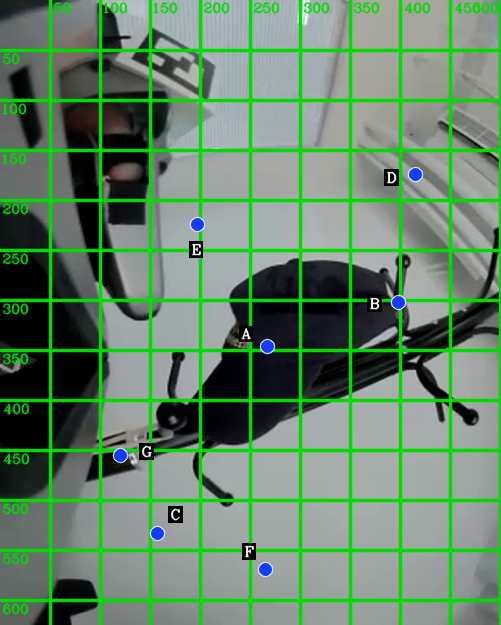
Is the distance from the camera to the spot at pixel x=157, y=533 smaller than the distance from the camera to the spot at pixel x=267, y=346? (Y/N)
N
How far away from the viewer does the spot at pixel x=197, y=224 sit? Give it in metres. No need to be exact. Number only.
1.44
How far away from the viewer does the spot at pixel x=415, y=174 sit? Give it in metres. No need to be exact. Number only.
1.45
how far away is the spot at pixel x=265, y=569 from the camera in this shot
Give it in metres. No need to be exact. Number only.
0.53
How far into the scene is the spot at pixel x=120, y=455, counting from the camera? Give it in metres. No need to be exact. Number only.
0.22
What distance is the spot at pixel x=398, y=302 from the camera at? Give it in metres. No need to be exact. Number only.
0.30
